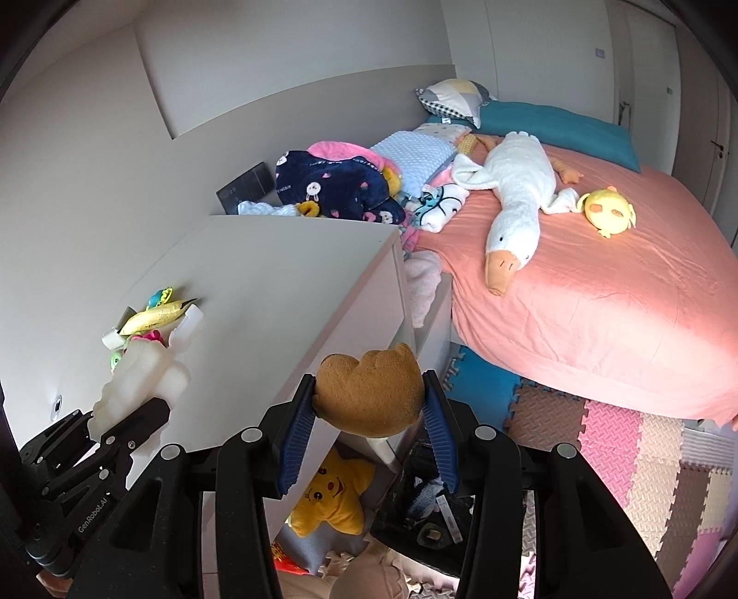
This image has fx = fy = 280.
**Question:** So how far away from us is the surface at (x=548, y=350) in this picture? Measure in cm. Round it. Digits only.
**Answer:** 71

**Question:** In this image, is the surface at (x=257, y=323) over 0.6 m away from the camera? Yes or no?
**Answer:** No

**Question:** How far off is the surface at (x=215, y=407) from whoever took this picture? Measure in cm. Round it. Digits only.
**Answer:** 23

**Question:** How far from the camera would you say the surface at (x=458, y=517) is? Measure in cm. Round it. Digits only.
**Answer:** 63

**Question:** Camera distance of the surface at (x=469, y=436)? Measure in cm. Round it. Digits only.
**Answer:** 8

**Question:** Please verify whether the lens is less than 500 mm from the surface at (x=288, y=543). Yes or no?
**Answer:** No

